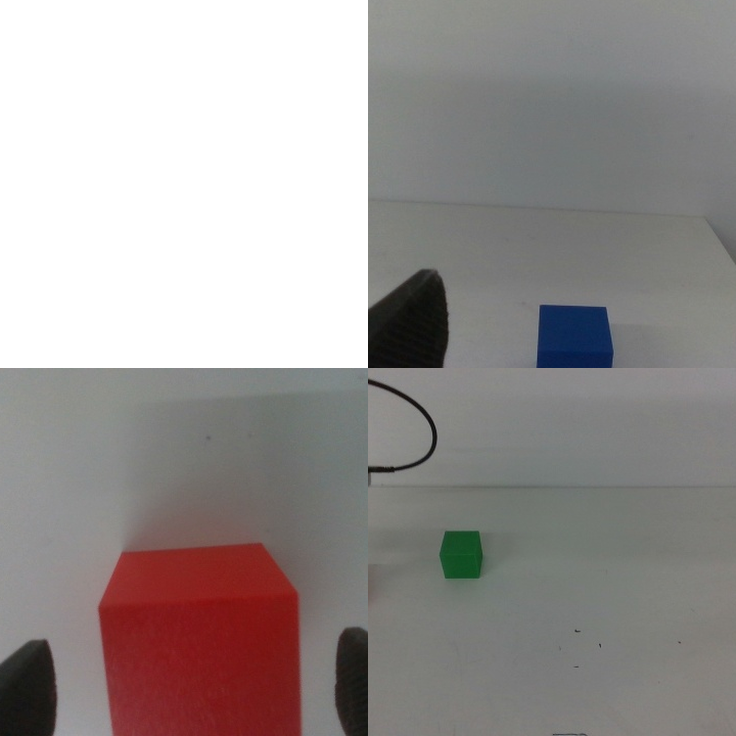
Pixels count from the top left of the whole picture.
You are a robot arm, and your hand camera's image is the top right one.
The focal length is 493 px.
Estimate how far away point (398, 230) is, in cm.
57.8
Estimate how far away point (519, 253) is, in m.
0.549
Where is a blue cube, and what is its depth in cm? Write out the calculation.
Pixel: (573, 335)
Edge pixels: (538, 336), (610, 336)
Size in pixels = 610 − 538 = 72 px
Actual size ≈ 5.0 cm
Distance from the camera = focal length × actual size / size in pixels = 493 × 5.0 / 72 = 34.2 cm
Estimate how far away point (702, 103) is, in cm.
63.8
